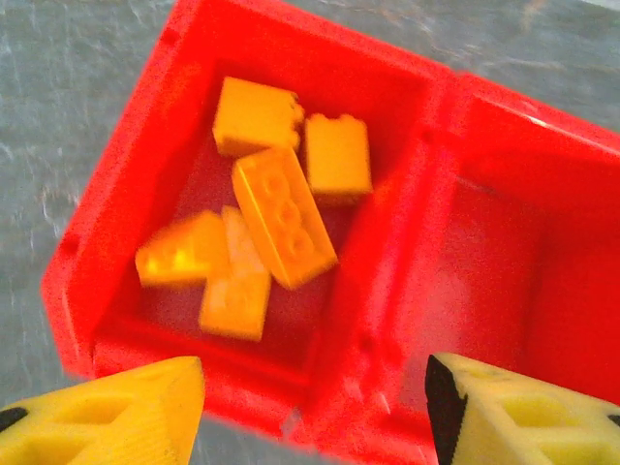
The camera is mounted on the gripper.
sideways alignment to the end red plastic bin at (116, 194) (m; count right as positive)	-0.07
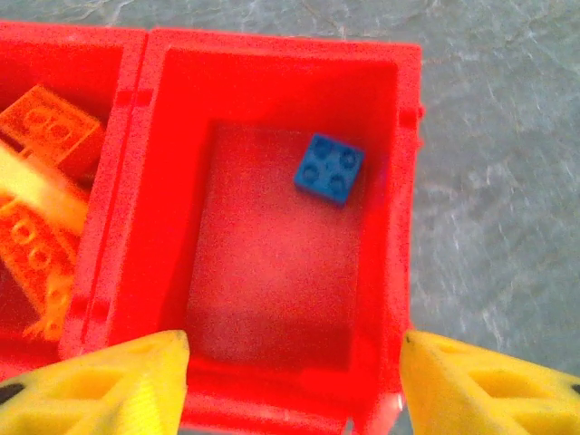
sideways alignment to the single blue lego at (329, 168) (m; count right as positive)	+0.02
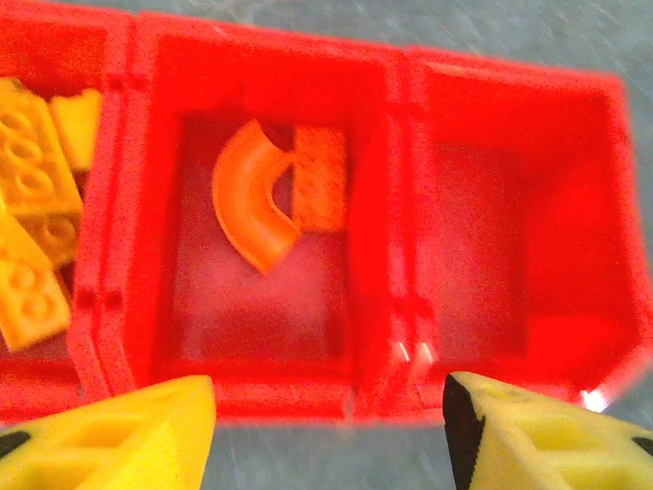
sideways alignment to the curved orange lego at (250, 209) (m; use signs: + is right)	-0.04
